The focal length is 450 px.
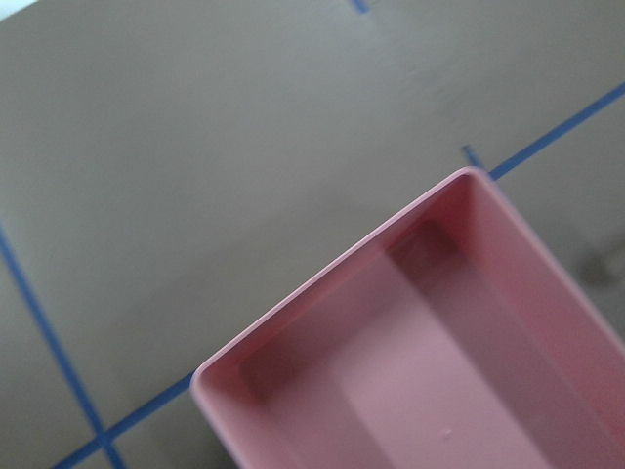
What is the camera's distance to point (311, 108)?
437mm

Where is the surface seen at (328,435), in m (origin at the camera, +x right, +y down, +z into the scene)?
(0.013, 0.164, 0.376)

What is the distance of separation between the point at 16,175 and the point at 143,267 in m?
0.153

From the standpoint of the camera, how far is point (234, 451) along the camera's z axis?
0.285 metres

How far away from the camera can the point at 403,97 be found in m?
0.439

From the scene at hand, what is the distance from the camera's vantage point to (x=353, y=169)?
426mm

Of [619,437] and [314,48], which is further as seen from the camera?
[314,48]

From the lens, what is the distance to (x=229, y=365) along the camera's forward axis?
35.9cm

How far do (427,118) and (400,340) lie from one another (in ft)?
0.687

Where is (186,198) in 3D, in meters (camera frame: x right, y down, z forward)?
(-0.118, -0.036, 0.422)

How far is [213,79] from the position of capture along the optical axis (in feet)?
1.453

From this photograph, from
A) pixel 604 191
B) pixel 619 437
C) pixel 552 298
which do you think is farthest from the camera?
pixel 604 191

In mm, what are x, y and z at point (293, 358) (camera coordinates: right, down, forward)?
(-17, 104, 389)

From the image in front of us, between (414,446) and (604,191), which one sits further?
(604,191)

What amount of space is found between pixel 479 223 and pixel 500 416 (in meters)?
0.165

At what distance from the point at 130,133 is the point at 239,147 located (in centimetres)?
10.6

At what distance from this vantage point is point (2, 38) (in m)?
0.452

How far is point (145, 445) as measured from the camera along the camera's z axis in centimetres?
38.2

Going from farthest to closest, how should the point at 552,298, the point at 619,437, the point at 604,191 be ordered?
the point at 604,191 > the point at 619,437 > the point at 552,298

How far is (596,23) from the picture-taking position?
452 mm

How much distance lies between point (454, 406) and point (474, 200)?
17.4cm

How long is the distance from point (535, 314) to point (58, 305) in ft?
1.347

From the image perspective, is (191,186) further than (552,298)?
Yes
